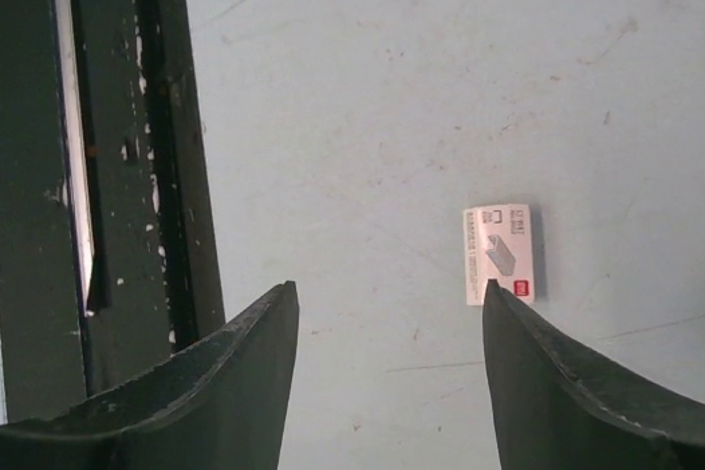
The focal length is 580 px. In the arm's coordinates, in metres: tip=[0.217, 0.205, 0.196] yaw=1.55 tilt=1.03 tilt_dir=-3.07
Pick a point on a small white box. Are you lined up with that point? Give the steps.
Small white box: pixel (497, 225)
Spot straight below the gripper: (439, 305)
Offset right in the image: about 0.033 m
Offset up in the image: about 0.043 m
Image right, in the arm's axes = (cos(yaw), sin(yaw)) = (cos(1.55), sin(1.55)) = (0.021, 1.000)
Image up, in the arm's axes = (-sin(yaw), cos(yaw)) = (-1.000, 0.021)
Move = offset right * image right + offset up * image up = 0.033 * (0.021, 1.000) + 0.043 * (-1.000, 0.021) = (-0.042, 0.034) m
Target = tip + move = (0.217, 0.205) + (-0.042, 0.034) = (0.175, 0.239) m
Distance to move = sqrt((-0.042)^2 + 0.034^2) = 0.054 m
Lined up (within 0.02 m)? 0.054 >= 0.02, so no
